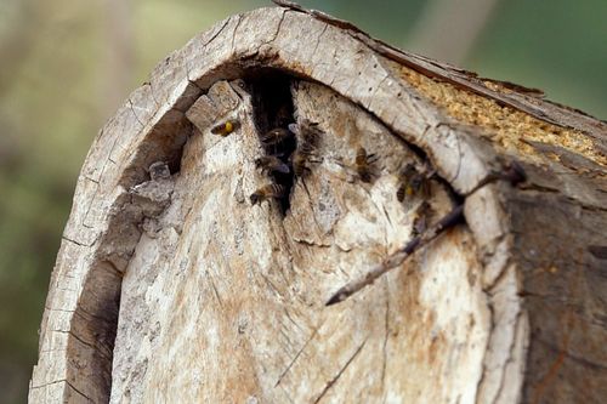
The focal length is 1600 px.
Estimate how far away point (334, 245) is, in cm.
67.0
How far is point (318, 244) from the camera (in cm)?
68.0
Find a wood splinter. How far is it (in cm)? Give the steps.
Position in the image: (400, 255)
Opposite edges: (324, 305), (463, 210)
Apparent size = sqrt((463 - 324)^2 + (305 - 210)^2) = 168 px
True size ≈ 6.4 cm
Depth = focal length * true size / apparent size = 1600 * 6.4 / 168 = 61.0 cm
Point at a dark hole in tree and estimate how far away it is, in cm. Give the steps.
Position in the image: (273, 118)
Opposite edges: (266, 69), (288, 209)
Apparent size = sqrt((288 - 266)^2 + (209 - 69)^2) = 142 px
True size ≈ 6.6 cm
Depth = focal length * true size / apparent size = 1600 * 6.6 / 142 = 74.4 cm
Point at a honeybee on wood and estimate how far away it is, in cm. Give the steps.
Position in the image: (412, 183)
Opposite edges: (402, 170), (424, 197)
Apparent size = sqrt((424 - 402)^2 + (197 - 170)^2) = 35 px
True size ≈ 1.3 cm
Depth = focal length * true size / apparent size = 1600 * 1.3 / 35 = 59.4 cm
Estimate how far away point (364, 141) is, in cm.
66.1
